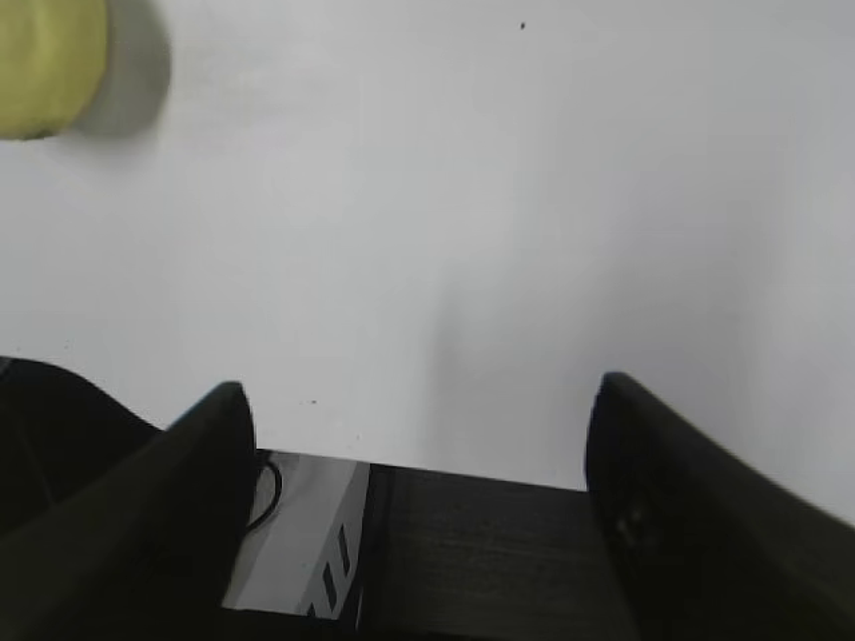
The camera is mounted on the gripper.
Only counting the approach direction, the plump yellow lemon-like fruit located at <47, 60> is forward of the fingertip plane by 0.128m.
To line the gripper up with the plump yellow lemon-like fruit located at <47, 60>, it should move 0.118m left and 0.054m up.
